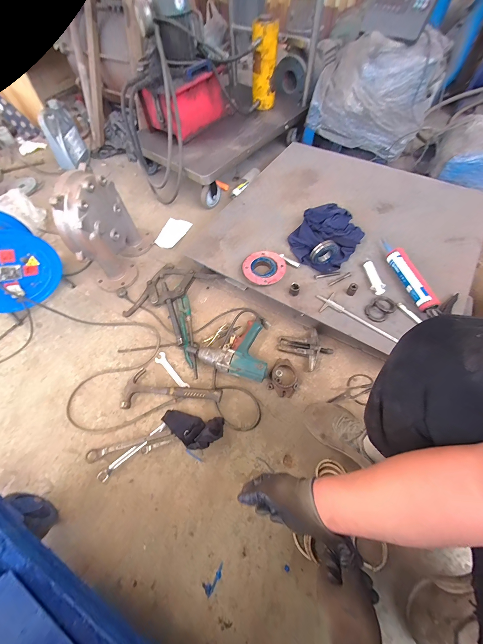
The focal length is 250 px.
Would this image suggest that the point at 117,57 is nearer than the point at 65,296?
No

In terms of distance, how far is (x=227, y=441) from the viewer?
73.9cm

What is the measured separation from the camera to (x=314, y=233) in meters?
0.956

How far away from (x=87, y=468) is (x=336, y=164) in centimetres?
162.2

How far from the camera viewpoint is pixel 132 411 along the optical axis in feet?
2.572

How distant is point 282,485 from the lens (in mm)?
445

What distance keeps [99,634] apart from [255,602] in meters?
0.336

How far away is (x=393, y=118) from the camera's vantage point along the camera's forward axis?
1.147 meters

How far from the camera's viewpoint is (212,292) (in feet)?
3.342

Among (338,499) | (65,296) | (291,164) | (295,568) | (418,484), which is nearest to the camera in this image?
(418,484)

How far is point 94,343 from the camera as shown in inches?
35.94

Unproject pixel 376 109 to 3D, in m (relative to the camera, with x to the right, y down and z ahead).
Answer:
(0.616, -0.971, 1.125)

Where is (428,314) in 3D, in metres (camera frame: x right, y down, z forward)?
(0.596, -0.024, 0.788)

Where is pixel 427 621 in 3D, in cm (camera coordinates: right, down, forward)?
(39.3, 63.3, 52.2)

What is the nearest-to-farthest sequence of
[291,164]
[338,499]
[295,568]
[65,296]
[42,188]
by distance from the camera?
[338,499] → [295,568] → [65,296] → [291,164] → [42,188]

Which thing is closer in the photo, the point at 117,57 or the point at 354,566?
the point at 354,566

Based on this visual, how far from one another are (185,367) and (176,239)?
24.79 inches

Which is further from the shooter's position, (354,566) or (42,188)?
(42,188)

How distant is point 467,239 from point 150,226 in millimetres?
1399

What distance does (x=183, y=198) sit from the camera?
4.317ft

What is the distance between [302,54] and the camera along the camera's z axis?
4.253 feet

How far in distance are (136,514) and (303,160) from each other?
61.33 inches

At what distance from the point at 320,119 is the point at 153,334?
4.495 feet
